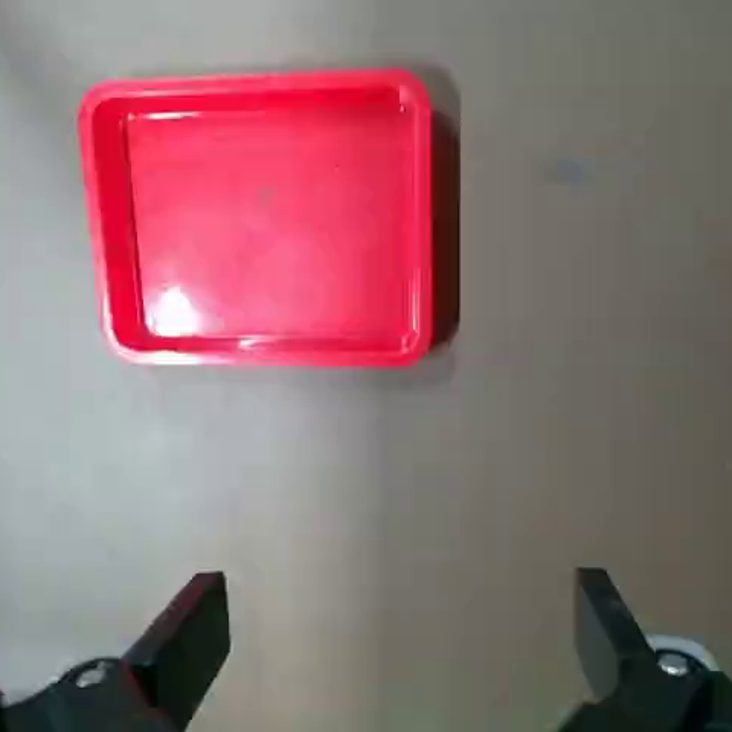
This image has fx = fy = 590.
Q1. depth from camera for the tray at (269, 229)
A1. 572 millimeters

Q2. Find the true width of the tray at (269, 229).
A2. 354 millimeters

